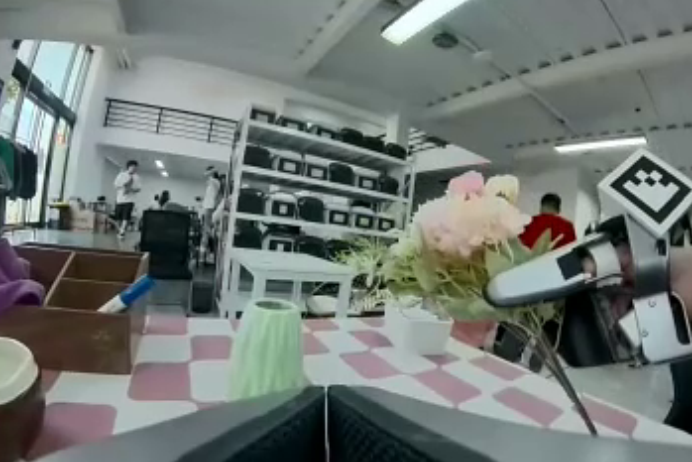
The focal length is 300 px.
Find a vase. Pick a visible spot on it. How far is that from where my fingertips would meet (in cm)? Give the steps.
Where the fingertips would meet: at (344, 380), depth ≈ 11.0 cm
Vase: at (268, 346), depth ≈ 18.8 cm
Ahead = object depth − fingertip depth = 18.8 − 11.0 = 7.8 cm
Right of the fingertips ≈ -4.4 cm
Down from the fingertips ≈ 1.4 cm
Straight-line distance = √(ahead² + right² + down²) = √(7.8² + (-4.4)² + 1.4²) = 9.1 cm
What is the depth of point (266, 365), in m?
0.186
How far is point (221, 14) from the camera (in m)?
2.390
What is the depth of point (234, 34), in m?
2.722
